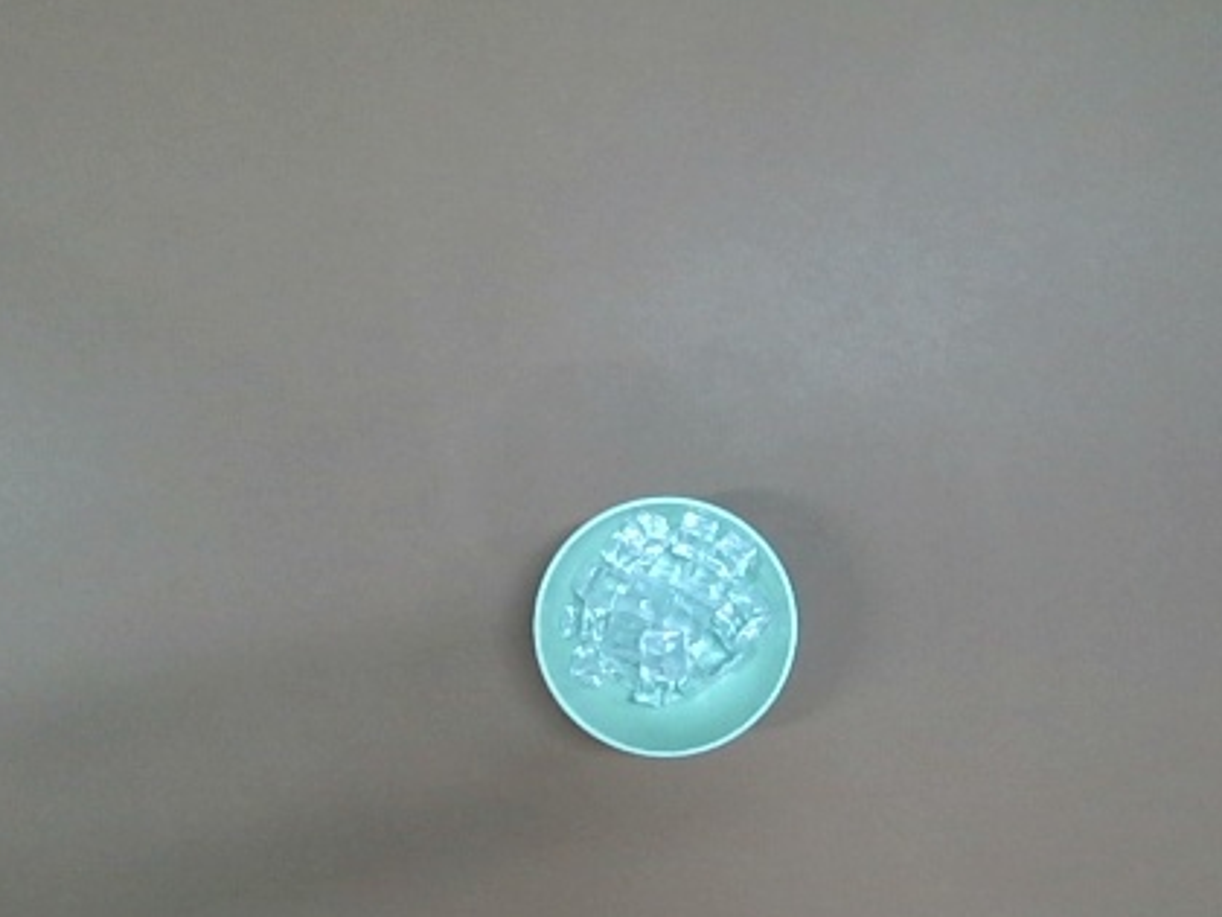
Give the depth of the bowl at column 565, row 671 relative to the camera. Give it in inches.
23.3 inches.
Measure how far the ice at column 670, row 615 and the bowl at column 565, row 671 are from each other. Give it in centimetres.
6.2 centimetres.
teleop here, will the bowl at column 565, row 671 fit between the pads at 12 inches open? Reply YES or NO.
YES.
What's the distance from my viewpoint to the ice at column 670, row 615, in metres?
0.599 metres.
